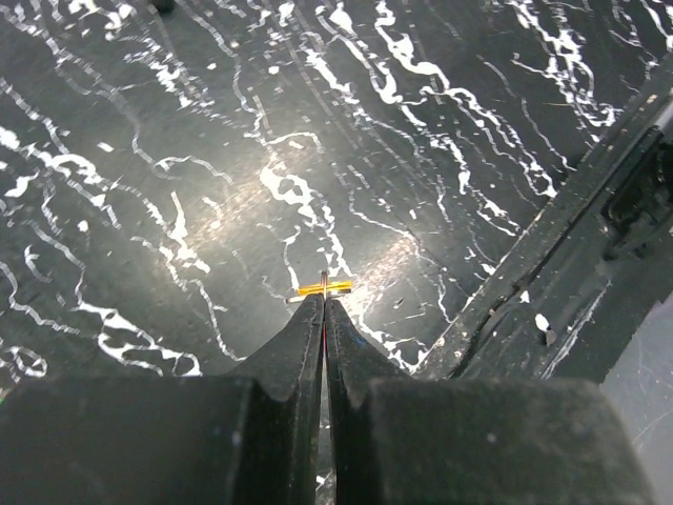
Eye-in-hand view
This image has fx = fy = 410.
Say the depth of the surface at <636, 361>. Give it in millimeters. I'd say 401 mm.
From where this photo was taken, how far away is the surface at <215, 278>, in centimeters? Somewhere near 30.7 cm.
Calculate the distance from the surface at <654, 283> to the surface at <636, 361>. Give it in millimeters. I get 83 mm.
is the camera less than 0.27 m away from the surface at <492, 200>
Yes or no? no
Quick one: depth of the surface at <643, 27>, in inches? It's roughly 17.7 in from the lens.
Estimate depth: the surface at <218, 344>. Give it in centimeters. Maybe 30.3 cm.
